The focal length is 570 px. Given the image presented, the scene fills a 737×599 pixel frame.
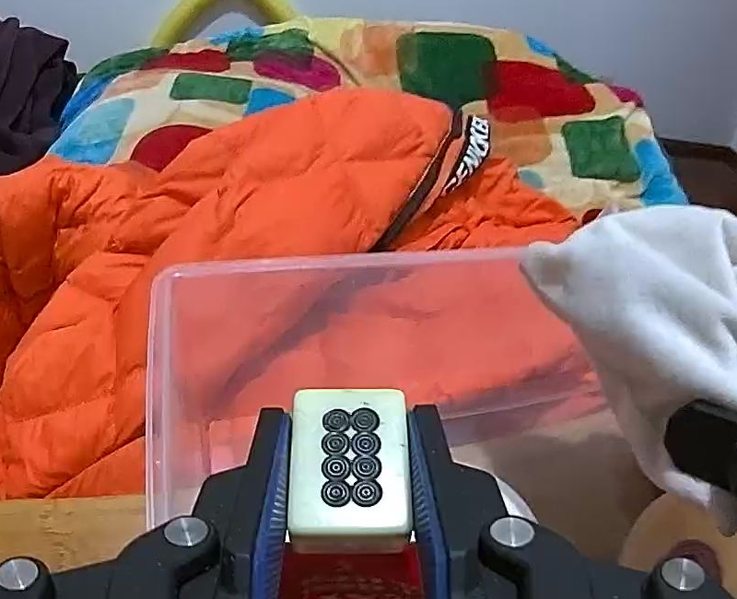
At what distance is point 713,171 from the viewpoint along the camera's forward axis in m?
2.066

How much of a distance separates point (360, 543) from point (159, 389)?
2.43 inches

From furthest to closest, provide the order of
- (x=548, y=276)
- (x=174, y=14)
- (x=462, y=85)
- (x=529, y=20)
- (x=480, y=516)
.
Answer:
(x=529, y=20)
(x=174, y=14)
(x=462, y=85)
(x=548, y=276)
(x=480, y=516)

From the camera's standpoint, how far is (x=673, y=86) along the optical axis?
6.281 feet

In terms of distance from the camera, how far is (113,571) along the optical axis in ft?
0.219

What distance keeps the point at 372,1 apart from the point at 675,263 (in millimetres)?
1648

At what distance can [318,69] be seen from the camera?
2.736 feet

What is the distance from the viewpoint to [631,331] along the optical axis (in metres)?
0.132

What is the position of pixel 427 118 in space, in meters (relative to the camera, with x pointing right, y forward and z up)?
(0.039, 0.357, 0.119)

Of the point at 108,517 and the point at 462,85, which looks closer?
the point at 108,517

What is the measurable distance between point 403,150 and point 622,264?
0.198 metres

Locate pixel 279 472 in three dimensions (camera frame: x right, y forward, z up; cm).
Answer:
(-1.6, 10.1, -3.2)

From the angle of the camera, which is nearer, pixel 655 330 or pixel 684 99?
pixel 655 330

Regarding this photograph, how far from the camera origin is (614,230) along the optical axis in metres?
0.147

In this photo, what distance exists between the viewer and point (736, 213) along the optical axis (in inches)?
73.41

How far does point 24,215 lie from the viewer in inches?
11.38

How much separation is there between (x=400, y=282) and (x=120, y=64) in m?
0.856
